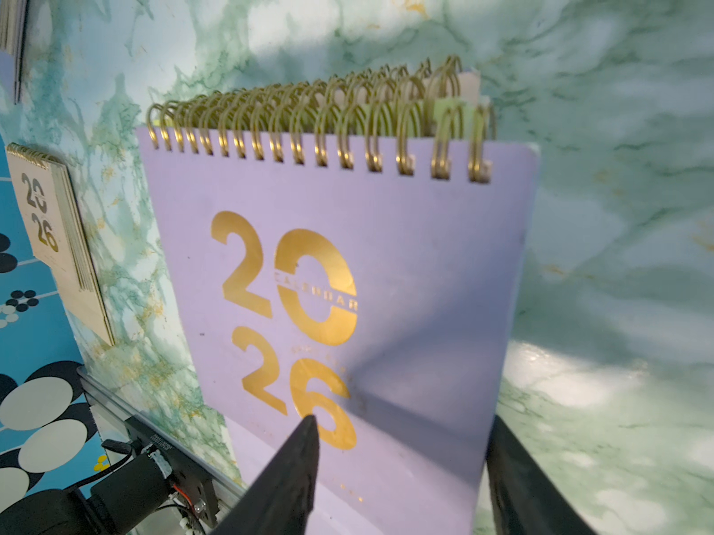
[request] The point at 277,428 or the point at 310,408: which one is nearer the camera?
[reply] point at 310,408
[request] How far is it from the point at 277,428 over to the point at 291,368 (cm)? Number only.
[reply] 4.1
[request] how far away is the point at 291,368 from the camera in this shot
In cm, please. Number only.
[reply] 11.3
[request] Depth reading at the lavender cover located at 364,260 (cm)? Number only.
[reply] 7.8
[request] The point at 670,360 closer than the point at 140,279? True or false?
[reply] true
